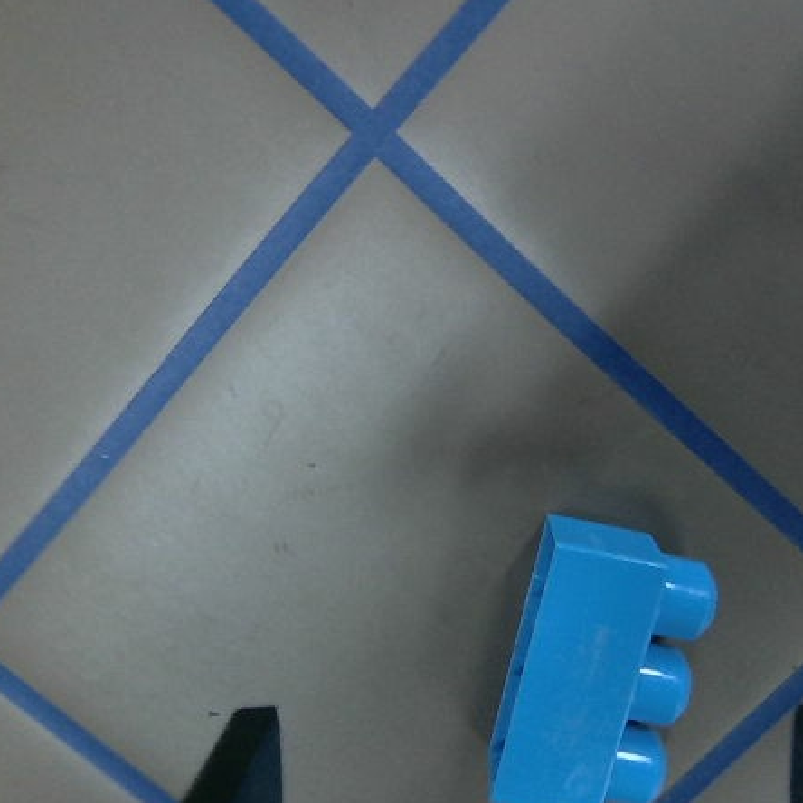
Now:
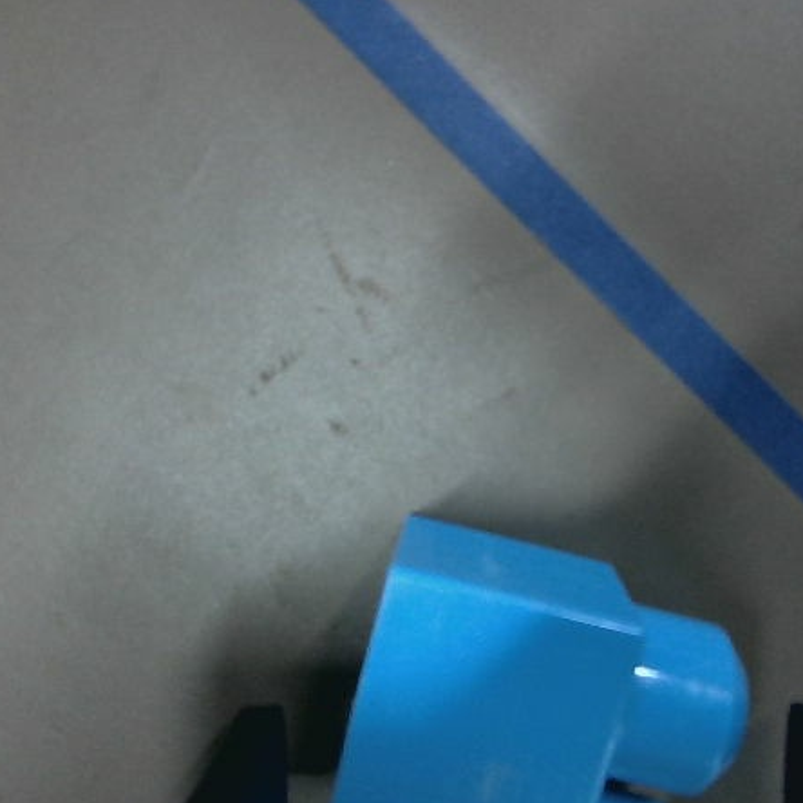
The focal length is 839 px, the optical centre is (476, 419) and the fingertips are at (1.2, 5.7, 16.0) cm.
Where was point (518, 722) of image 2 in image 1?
[613, 609]
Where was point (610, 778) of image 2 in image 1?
[653, 635]
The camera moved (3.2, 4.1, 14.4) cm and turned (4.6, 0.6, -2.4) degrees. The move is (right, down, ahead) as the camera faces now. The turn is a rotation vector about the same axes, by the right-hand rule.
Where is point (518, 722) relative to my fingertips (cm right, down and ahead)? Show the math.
Match in image 1: (613, 609)
Lens distortion: small
Without the rotation = (613, 609) rotated by (-4.6, -0.6, 2.4) degrees = (597, 686)
Shift in x = 597 − 518 = 79 px
Pixels from centre = 597 − 476 = 121 px
Depth = (focal length × move right − pixels from centre × move ahead) / shift = (839 × 3.2 − 121 × 14.4) / 79 = (2684.8 − 1742.4) / 79 = 942.4 / 79 = 11.9 cm
Right of the camera = (x − centre x) × depth / focal length = (518 − 476) × 11.9 / 839 = 0.6 cm
Down from the camera = (y − centre y) × depth / focal length = (722 − 419) × 11.9 / 839 = 4.3 cm
From the fingertips = (right, down, depth) − fingertips = (0.6, 4.3, 11.9) − (1.2, 5.7, 16.0) = (-0.6, -1.4, -4.1) cm
Between the fingers? no
